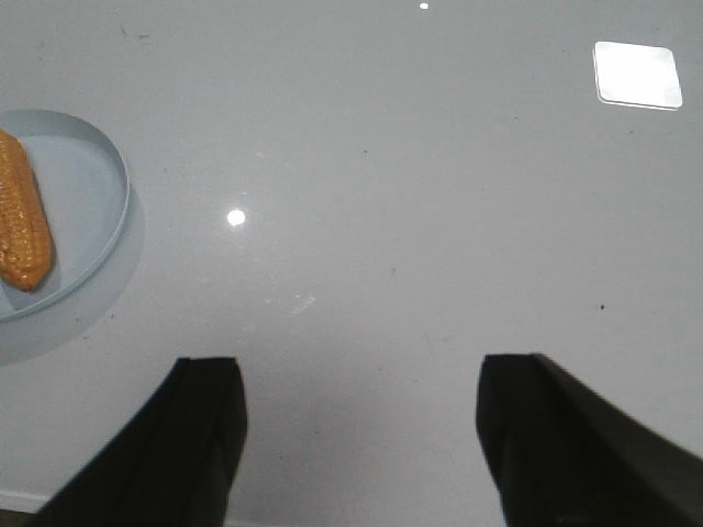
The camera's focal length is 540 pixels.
[INFO] the point at <497, 414> depth value: 9.9 cm
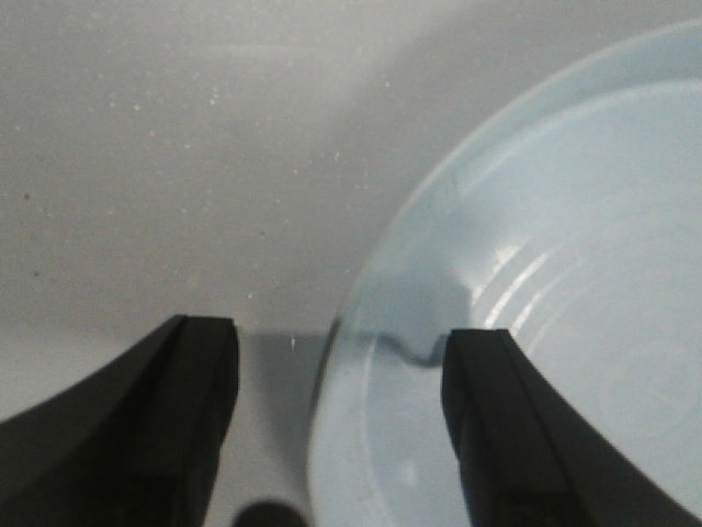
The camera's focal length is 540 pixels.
[INFO] the point at <9, 396> depth value: 12.9 cm
